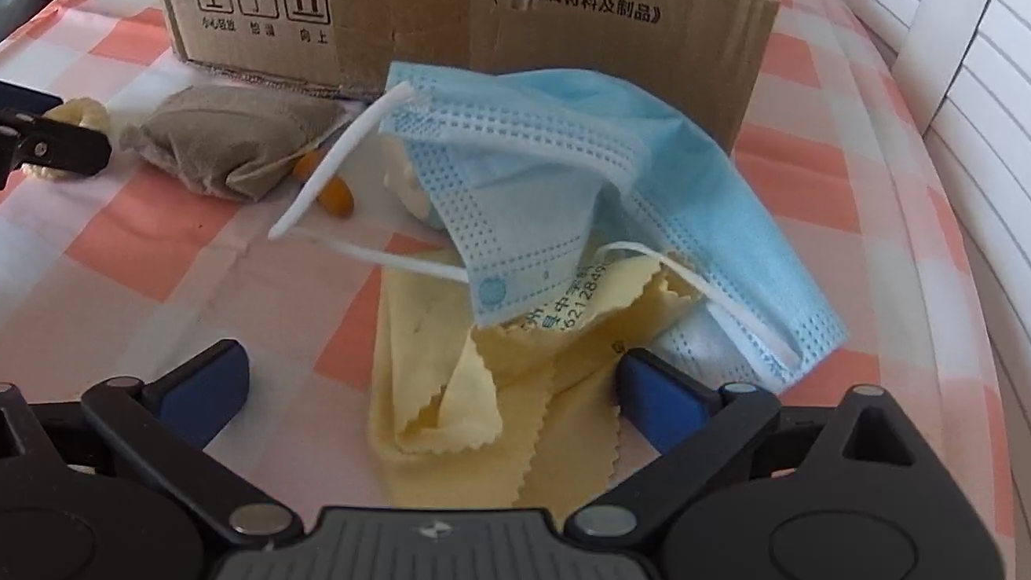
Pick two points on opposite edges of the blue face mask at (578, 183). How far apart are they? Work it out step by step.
Actual span ≈ 5.8 cm
Opposite edges: (554, 298), (602, 75)
Span in the image = √((602 − 554)² + (298 − 75)²) = 228 px
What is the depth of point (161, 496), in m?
0.06
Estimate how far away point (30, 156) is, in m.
0.17
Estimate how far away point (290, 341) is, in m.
0.16
